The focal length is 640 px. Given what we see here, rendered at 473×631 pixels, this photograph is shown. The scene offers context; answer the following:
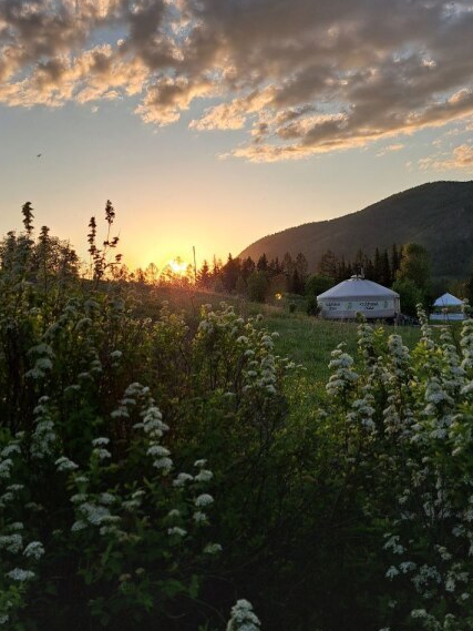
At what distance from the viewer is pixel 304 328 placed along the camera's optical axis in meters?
25.6

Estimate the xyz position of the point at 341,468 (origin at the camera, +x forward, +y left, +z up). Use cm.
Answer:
(536, -85, -124)

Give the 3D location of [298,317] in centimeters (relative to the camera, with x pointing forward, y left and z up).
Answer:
(3199, -306, -10)

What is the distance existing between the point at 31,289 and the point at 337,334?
1972 cm

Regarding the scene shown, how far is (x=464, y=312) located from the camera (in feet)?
19.6

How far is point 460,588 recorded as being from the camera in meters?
4.64

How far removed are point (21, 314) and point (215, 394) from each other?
66.9 inches

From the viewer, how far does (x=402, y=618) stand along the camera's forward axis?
4740mm

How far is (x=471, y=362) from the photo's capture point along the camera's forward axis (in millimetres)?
5256

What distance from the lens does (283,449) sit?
17.7ft

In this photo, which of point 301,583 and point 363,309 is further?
point 363,309

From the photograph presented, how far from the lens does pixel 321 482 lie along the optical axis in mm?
5074

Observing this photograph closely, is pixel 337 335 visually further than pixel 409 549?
Yes

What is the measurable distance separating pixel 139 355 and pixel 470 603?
302 centimetres

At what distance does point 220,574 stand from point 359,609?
1.19 m

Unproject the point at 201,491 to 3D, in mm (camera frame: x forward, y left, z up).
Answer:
(4657, 255, -1253)

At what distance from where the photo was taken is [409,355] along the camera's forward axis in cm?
617

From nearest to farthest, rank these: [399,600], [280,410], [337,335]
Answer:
[399,600], [280,410], [337,335]

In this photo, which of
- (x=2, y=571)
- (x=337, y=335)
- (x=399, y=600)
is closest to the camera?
(x=2, y=571)

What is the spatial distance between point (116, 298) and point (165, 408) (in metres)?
1.10

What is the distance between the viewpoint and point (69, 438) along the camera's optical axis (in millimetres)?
4710

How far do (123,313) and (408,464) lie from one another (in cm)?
270

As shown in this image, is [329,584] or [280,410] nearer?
[329,584]
